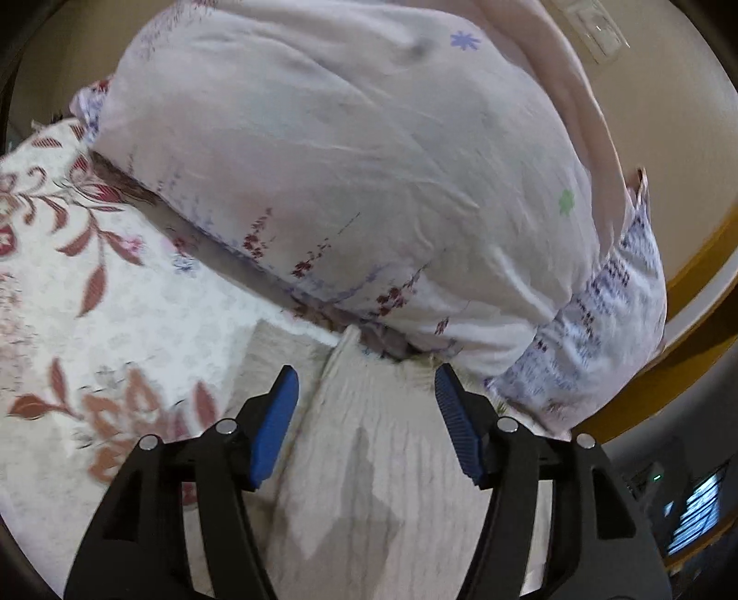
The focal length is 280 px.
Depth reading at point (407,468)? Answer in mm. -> 192
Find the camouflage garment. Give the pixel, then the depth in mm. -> Can't see any camouflage garment
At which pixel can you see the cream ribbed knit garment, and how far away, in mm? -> (369,462), 177 millimetres
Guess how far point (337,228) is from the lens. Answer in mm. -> 162
